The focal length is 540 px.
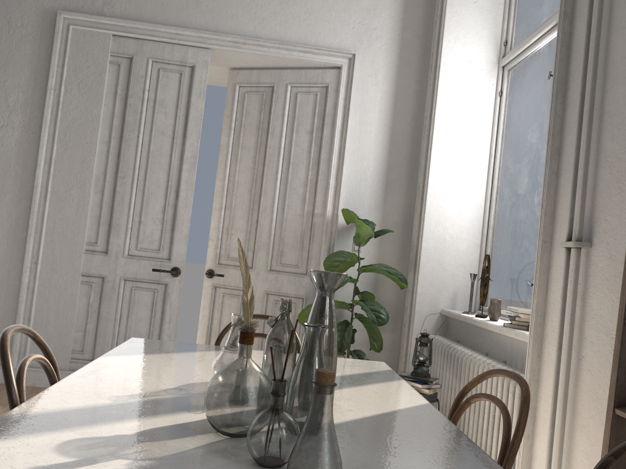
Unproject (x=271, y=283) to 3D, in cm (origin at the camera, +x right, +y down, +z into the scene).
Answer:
(-35, 37, 453)

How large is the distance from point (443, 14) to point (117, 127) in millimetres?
2720

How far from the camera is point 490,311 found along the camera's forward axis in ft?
11.2

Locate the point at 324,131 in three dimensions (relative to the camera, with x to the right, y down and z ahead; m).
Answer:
(0.09, -0.89, 4.48)

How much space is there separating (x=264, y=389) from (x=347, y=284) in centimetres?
324

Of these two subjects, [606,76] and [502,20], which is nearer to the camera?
[606,76]

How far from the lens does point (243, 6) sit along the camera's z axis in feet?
14.5

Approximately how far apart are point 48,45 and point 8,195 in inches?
48.1

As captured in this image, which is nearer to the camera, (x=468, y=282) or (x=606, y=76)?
(x=606, y=76)

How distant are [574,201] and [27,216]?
153 inches

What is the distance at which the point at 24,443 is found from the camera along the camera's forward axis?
1.03m

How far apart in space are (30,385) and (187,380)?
3127 mm

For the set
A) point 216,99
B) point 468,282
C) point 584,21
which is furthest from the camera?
point 216,99

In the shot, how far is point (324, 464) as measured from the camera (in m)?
0.94

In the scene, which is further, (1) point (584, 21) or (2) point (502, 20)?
(2) point (502, 20)

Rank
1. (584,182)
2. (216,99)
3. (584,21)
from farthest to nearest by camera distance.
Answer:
(216,99), (584,21), (584,182)

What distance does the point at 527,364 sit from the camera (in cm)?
229

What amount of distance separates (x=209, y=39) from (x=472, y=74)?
6.90 feet

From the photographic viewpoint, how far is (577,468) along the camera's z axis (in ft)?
6.17

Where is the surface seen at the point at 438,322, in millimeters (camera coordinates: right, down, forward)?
(945, 633, 4099)

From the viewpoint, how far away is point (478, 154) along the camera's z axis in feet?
13.7

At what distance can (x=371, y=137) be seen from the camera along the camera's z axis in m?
4.47

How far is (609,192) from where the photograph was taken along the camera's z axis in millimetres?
1881
